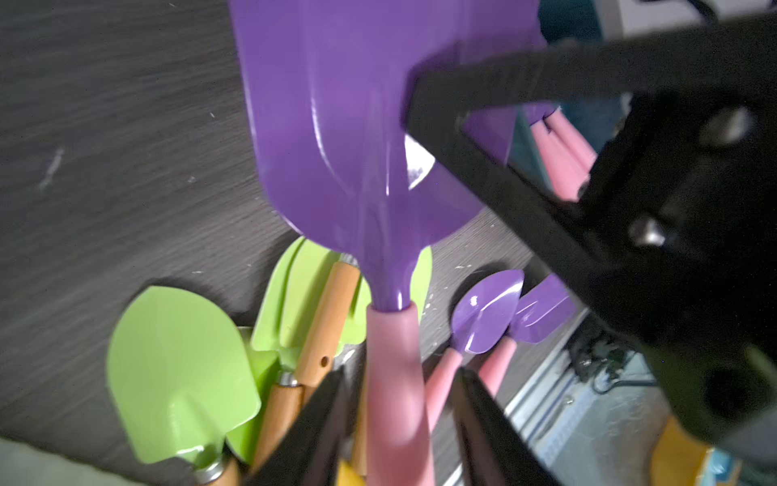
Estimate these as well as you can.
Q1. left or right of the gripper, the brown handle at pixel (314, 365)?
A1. Left.

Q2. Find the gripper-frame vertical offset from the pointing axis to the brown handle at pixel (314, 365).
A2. 6.0 centimeters down.

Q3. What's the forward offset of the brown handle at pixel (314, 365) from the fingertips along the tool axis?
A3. 5.7 centimeters.

